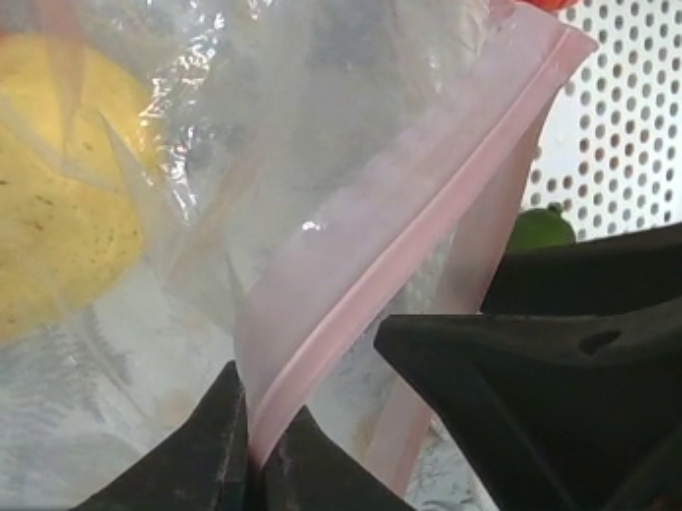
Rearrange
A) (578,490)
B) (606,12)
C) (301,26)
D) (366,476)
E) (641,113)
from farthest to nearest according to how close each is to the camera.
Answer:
1. (641,113)
2. (606,12)
3. (301,26)
4. (578,490)
5. (366,476)

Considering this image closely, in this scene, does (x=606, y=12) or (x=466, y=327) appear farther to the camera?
(x=606, y=12)

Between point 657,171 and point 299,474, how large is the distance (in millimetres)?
406

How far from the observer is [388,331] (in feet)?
0.695

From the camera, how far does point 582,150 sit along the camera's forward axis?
0.419 meters

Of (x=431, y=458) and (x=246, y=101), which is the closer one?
(x=246, y=101)

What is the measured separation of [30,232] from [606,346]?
0.150 m

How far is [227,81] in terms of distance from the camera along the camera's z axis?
303mm

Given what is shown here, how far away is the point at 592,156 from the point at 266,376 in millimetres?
340

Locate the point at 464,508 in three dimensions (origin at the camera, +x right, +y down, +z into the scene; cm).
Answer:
(6.9, 14.2, 43.6)

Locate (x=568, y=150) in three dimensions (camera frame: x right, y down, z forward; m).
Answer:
(0.116, -0.053, 0.411)

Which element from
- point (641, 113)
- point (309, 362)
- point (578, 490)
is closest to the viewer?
point (309, 362)

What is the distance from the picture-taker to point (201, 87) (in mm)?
296

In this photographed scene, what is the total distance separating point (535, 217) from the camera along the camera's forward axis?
37.3 centimetres

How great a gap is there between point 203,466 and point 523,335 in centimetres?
10.9

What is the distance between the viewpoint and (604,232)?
0.435 meters

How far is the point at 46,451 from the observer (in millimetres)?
313

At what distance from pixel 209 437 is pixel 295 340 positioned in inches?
0.94

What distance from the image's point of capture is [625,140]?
429 millimetres

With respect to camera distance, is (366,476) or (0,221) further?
(0,221)

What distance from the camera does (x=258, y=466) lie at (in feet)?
0.311

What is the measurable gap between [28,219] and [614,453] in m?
0.160

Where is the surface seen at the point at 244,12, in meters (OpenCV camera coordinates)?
(-0.038, -0.094, 0.302)
